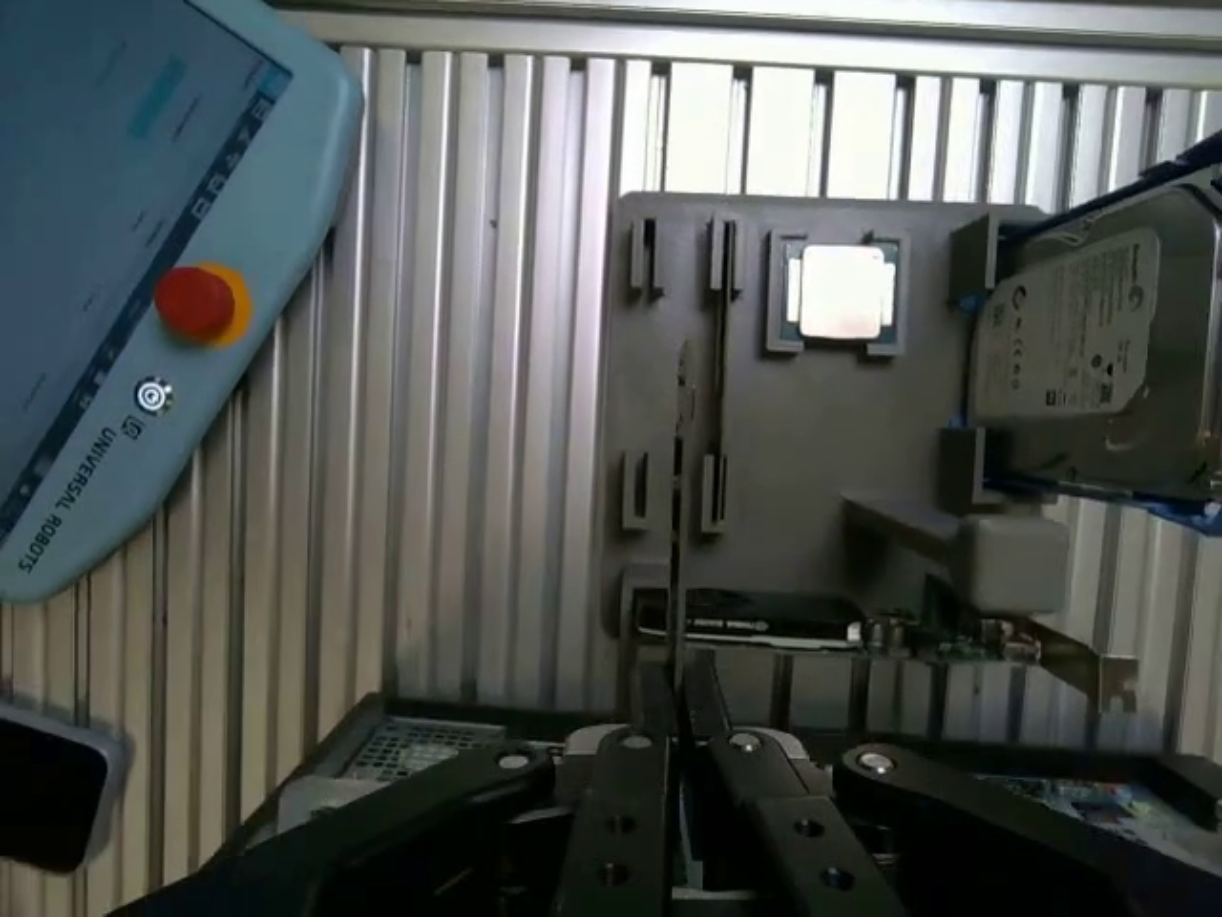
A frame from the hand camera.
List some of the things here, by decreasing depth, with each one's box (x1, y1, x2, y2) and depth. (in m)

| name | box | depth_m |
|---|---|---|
| black smartphone | [0, 703, 122, 873] | 0.377 |
| silver CPU processor | [968, 168, 1222, 502] | 0.265 |

